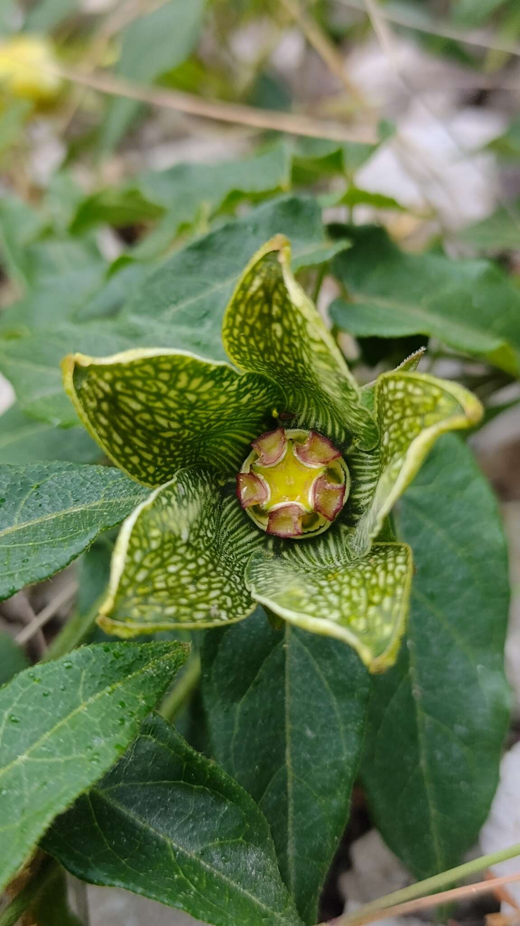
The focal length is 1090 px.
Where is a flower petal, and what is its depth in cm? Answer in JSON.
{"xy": [168, 410], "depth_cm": 10.1}
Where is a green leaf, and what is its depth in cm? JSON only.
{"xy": [444, 672], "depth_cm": 12.7}
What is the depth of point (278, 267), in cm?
9.5
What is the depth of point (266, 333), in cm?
10.1
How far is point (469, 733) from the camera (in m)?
0.12
